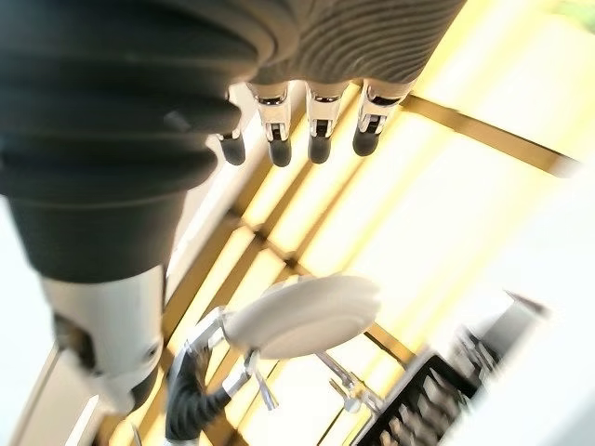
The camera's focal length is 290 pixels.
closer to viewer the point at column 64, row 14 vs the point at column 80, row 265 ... The point at column 64, row 14.
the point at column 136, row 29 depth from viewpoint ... 4.7 centimeters.
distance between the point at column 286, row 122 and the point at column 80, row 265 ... 13.6 centimeters.
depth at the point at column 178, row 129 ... 6.0 centimeters.
